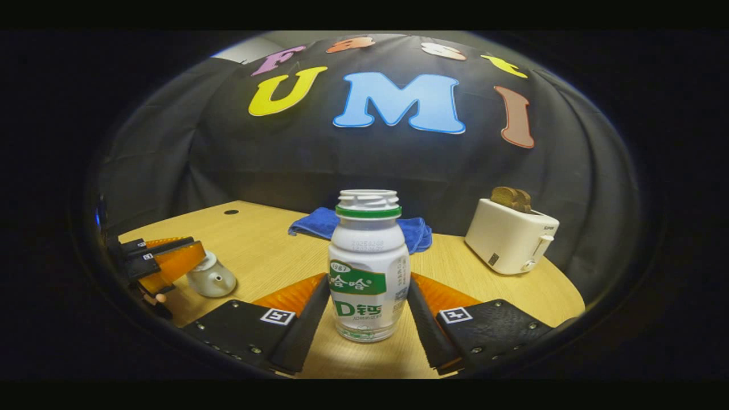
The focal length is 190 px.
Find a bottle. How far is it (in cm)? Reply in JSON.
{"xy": [368, 248], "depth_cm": 11.0}
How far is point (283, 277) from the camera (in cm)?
25.5
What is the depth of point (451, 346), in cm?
5.6
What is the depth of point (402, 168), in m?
0.483
